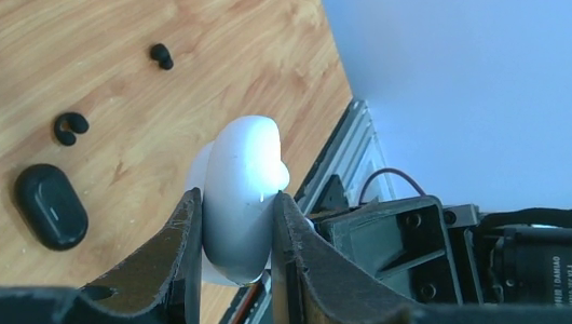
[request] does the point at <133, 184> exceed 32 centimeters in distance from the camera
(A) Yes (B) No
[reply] A
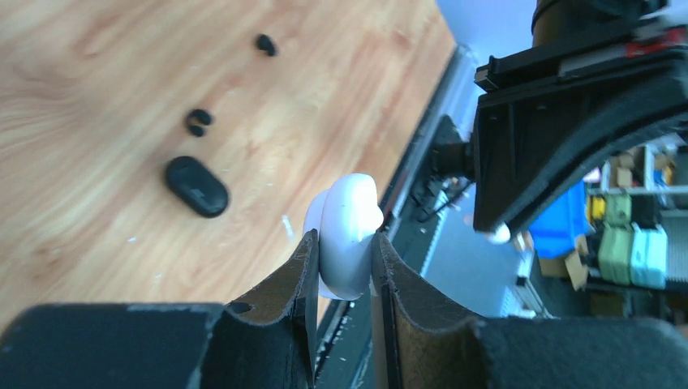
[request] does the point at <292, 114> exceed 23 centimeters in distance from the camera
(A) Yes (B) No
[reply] A
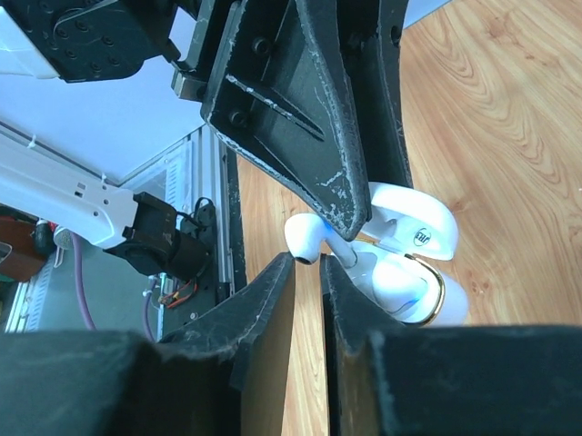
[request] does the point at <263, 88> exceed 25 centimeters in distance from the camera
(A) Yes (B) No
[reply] B
